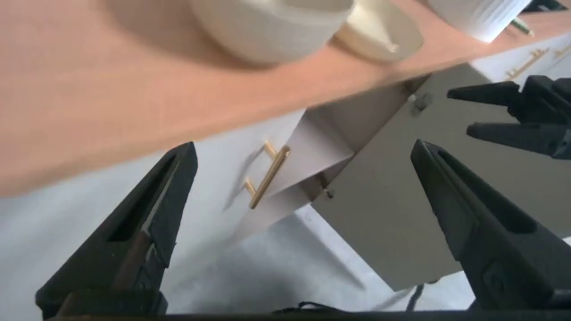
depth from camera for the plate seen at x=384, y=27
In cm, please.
Approximately 43.1 centimeters.
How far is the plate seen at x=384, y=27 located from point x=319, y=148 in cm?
Approximately 35.4 centimeters.
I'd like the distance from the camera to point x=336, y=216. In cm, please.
Approximately 93.0 centimeters.
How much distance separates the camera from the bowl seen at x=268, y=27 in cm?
Approximately 21.8 centimeters.
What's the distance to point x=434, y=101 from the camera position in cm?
Approximately 58.7 centimeters.
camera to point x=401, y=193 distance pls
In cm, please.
Approximately 72.2 centimeters.
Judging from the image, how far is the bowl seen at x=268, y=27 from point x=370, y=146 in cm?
Approximately 58.2 centimeters.
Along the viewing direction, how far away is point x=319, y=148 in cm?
Approximately 73.9 centimeters.
